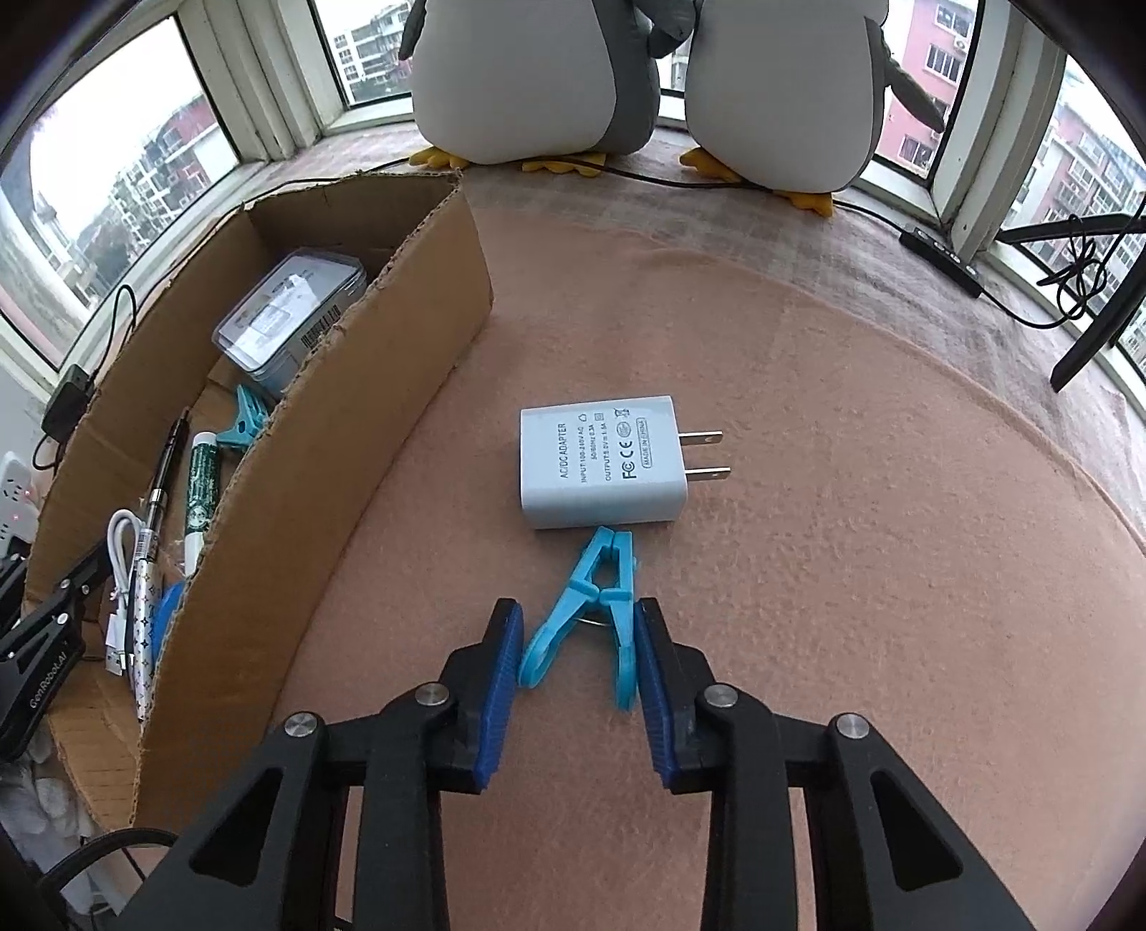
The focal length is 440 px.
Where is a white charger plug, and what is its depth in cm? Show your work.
Pixel: (599, 463)
Edge pixels: (620, 399), (628, 523)
Apparent span = sqrt((628 - 620)^2 + (523 - 399)^2) = 124 px
Actual span ≈ 3.7 cm
Distance = focal length * actual span / apparent span = 440 * 3.7 / 124 = 13.1 cm
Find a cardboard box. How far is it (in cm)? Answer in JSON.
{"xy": [296, 495], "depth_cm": 10.3}
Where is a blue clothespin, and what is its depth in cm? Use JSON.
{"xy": [582, 596], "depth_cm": 12.0}
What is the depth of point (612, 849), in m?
0.102
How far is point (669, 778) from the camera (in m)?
0.065
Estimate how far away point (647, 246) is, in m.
0.193
